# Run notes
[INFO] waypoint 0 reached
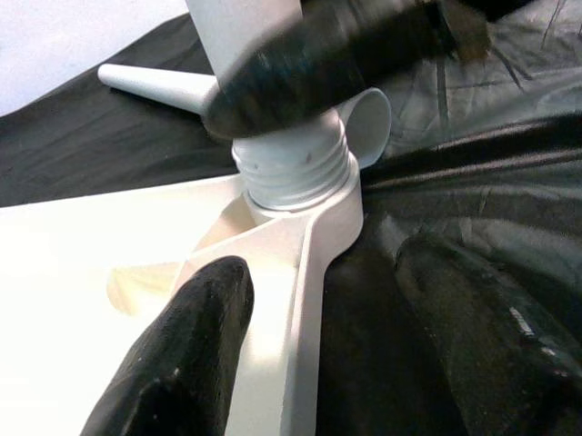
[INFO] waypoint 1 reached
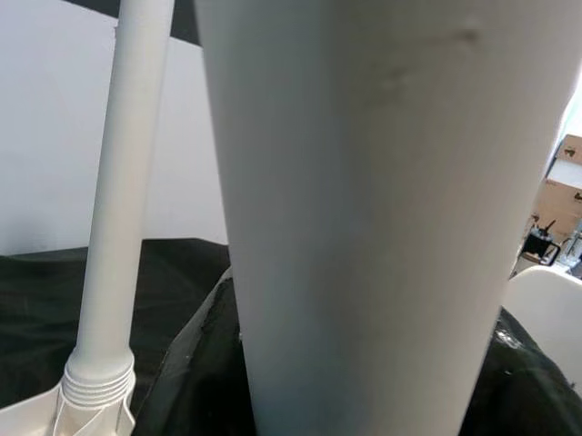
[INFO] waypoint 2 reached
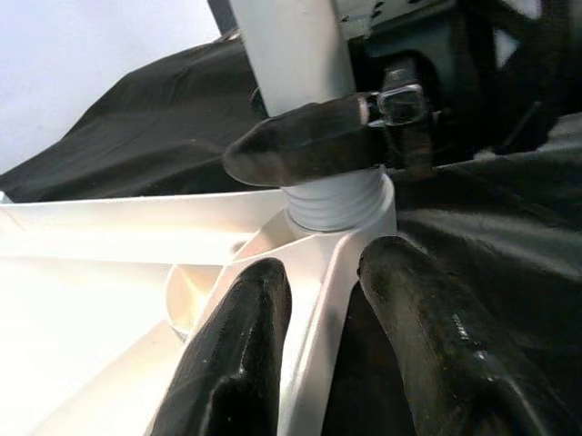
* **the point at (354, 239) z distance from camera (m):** 0.152
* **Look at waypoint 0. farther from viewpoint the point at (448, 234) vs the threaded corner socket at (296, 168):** point at (448, 234)
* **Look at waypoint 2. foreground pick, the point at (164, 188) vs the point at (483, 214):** point at (483, 214)
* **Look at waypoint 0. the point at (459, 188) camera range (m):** 0.177
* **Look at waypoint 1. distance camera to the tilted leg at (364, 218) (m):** 0.048
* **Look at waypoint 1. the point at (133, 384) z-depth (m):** 0.294
